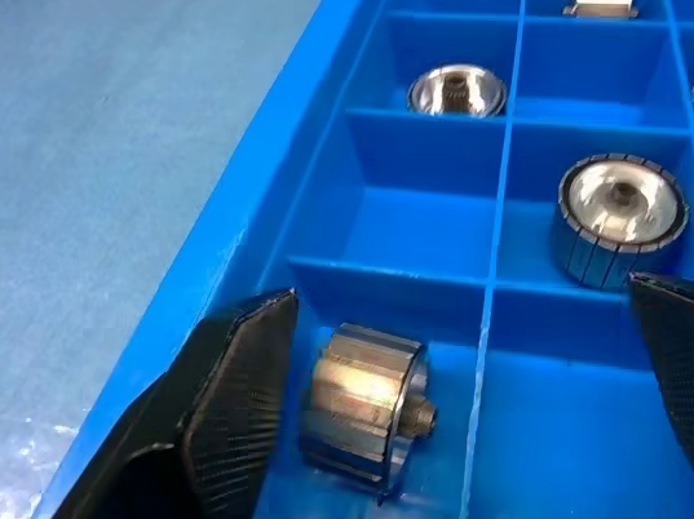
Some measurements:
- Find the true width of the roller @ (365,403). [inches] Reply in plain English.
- Measured across, the roller @ (365,403) comes to 1.2 inches.
